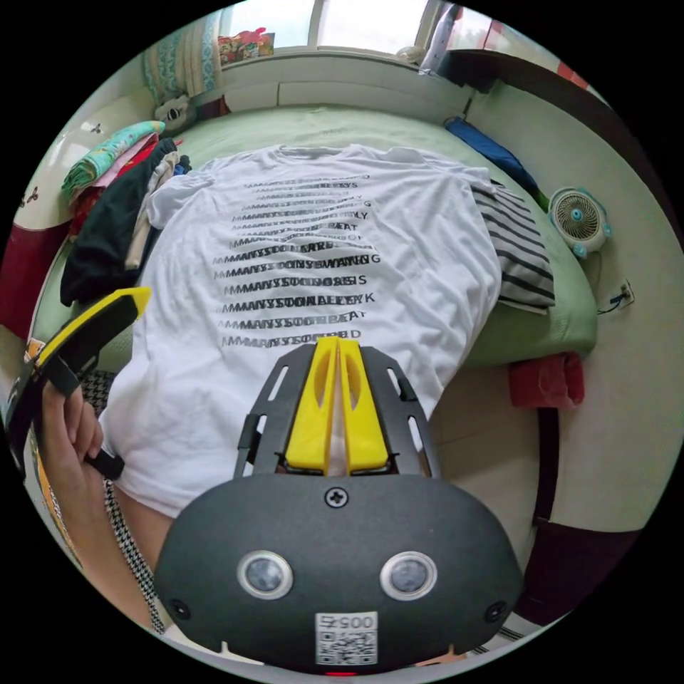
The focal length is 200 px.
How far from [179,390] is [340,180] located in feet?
1.437

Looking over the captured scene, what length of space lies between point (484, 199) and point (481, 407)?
77.0 centimetres

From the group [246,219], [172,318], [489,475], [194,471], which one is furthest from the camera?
[489,475]

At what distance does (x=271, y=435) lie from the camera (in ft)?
0.215

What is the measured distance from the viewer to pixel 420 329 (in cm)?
21.6

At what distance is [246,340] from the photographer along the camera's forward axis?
0.696 feet

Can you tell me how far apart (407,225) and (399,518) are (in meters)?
0.331

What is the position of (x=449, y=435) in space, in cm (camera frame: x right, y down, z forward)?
(40.8, 34.7, 66.5)

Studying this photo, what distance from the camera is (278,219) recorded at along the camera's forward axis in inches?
10.93

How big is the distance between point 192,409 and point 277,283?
0.595 feet

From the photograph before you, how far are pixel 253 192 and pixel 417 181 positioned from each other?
1.030 ft

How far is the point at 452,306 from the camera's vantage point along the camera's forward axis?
21.6cm

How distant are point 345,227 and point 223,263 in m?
0.186

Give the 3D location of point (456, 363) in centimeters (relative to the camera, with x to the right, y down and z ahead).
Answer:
(12.8, 1.9, 20.7)

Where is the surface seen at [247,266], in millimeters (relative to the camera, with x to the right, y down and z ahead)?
(-131, -108, 239)

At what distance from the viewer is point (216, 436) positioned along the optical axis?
0.579ft

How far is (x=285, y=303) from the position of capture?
8.94 inches

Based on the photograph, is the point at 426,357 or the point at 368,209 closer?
the point at 426,357

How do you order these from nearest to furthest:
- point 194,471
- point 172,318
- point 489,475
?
point 194,471
point 172,318
point 489,475

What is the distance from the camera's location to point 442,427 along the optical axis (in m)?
0.672

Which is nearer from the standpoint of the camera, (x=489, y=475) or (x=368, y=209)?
(x=368, y=209)

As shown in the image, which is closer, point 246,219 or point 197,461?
point 197,461

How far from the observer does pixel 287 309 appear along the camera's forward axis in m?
0.225
